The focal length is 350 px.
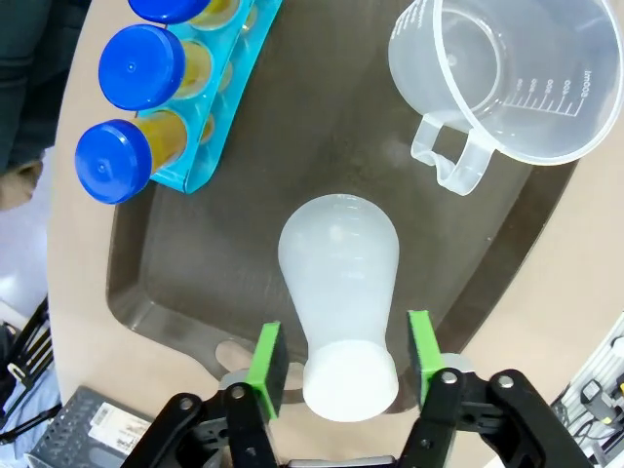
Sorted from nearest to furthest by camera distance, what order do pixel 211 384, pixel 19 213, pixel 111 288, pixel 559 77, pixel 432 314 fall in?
1. pixel 559 77
2. pixel 111 288
3. pixel 432 314
4. pixel 211 384
5. pixel 19 213

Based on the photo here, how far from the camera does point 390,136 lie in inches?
8.82

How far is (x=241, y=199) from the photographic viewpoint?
0.804 feet

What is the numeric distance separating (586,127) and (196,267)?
0.271 metres

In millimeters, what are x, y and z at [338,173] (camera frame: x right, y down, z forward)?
(17, -45, 236)

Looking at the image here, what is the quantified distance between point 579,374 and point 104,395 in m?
0.786

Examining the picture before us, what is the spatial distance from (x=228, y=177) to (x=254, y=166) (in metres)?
0.021

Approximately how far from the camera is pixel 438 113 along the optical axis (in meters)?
0.151

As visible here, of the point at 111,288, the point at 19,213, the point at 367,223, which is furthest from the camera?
the point at 19,213

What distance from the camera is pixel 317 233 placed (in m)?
0.204

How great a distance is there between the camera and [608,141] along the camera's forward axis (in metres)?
0.217

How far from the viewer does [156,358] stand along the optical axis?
31.7cm

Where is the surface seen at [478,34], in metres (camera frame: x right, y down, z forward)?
(0.110, -0.137, 0.192)

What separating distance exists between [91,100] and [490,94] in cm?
29.1

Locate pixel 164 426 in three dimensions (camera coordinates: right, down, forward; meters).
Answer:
(-0.043, 0.054, 0.087)

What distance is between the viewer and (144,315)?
27.7 cm

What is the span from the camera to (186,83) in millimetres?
144

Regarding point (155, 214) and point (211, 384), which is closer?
point (155, 214)

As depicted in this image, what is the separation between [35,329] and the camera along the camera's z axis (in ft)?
3.660

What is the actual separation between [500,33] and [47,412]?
4.775ft

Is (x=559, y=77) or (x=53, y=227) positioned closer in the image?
(x=559, y=77)

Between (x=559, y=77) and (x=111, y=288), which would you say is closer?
(x=559, y=77)

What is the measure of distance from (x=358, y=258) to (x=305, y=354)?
153 millimetres
